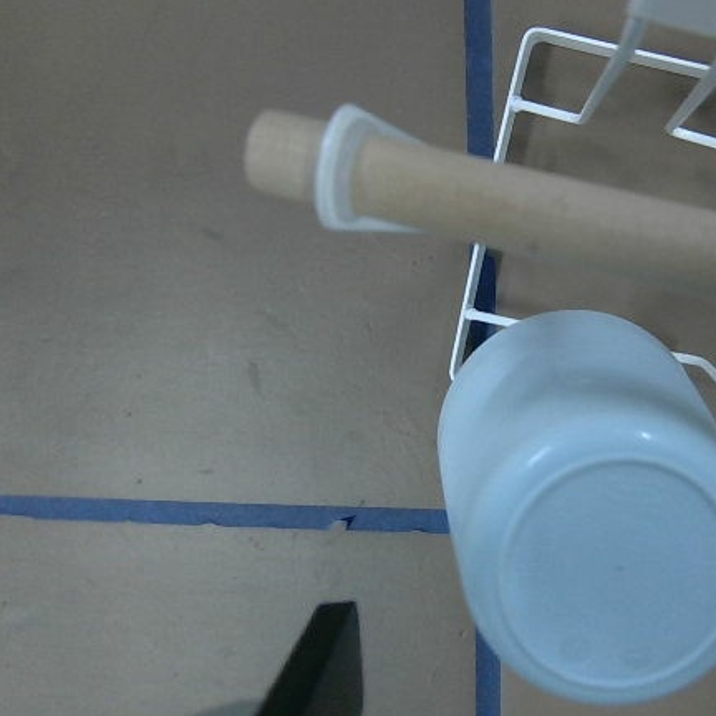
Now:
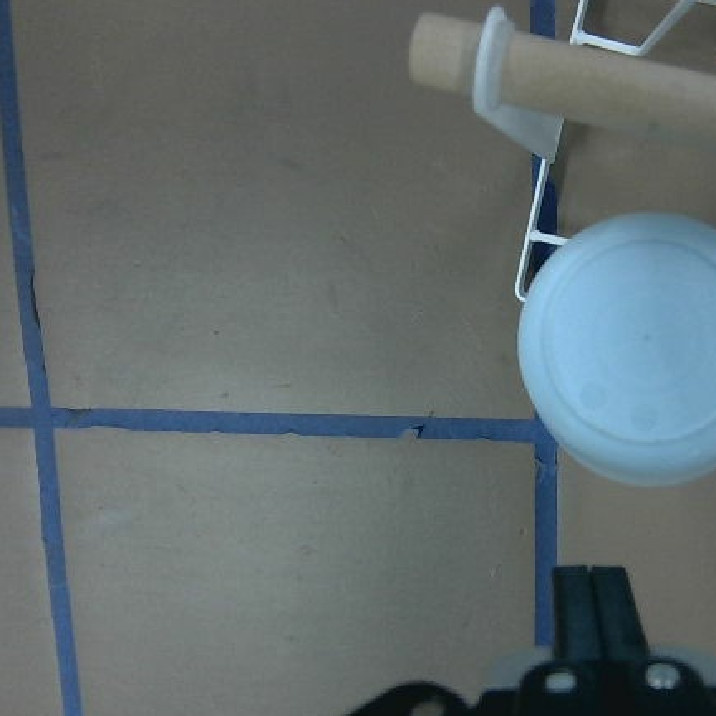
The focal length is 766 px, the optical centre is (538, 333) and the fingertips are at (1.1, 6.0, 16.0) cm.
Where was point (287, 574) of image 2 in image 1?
[206, 678]
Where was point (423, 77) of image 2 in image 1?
[262, 185]
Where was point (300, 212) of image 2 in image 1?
[221, 286]
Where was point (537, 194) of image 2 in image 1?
[472, 272]
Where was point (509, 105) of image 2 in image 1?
[369, 217]
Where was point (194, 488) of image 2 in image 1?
[105, 582]
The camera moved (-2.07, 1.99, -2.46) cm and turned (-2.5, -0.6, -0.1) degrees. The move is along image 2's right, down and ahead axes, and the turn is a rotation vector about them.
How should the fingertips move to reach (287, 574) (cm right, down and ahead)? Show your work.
In image 1: (206, 678)
Lens distortion: small
With the camera's turn undone = (206, 678) rotated by (2.5, 0.6, 0.1) degrees = (221, 637)
Parallax in x = 221 − 287 = -66 px
Pixels from centre = 221 − 538 = -317 px
Depth = (focal length × move right − pixels from centre × move ahead) ÷ parallax = (766 × (-2.07) − (-317) × (-2.46)) ÷ (-66) = (-1585.62 − 779.82) ÷ (-66) = -2365.44 ÷ (-66) = 35.8 cm
Right of the camera = (x − centre x) × depth ÷ focal length = (287 − 538) × 35.8 ÷ 766 = -11.7 cm
Down from the camera = (y − centre y) × depth ÷ focal length = (574 − 333) × 35.8 ÷ 766 = 11.3 cm
From the fingertips = (right, down, depth) − fingertips = (-11.7, 11.3, 35.8) − (1.1, 6.0, 16.0) = (-12.8, 5.3, 19.8) cm
If I closed now, would that point be between the fingertips? no
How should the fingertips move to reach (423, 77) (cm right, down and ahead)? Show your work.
In image 1: (262, 185)
Lens distortion: small
With the camera's turn undone = (262, 185) rotated by (2.5, 0.6, 0.1) degrees = (269, 150)
Parallax in x = 269 − 423 = -154 px
Pixels from centre = 269 − 538 = -269 px
Depth = (focal length × move right − pixels from centre × move ahead) ÷ parallax = (766 × (-2.07) − (-269) × (-2.46)) ÷ (-154) = (-1585.62 − 661.74) ÷ (-154) = -2247.36 ÷ (-154) = 14.6 cm
Right of the camera = (x − centre x) × depth ÷ focal length = (423 − 538) × 14.6 ÷ 766 = -2.2 cm
Down from the camera = (y − centre y) × depth ÷ focal length = (77 − 333) × 14.6 ÷ 766 = -4.9 cm
From the fingertips = (right, down, depth) − fingertips = (-2.2, -4.9, 14.6) − (1.1, 6.0, 16.0) = (-3.3, -10.9, -1.4) cm
If I closed now, would that point be between the fingertips? no
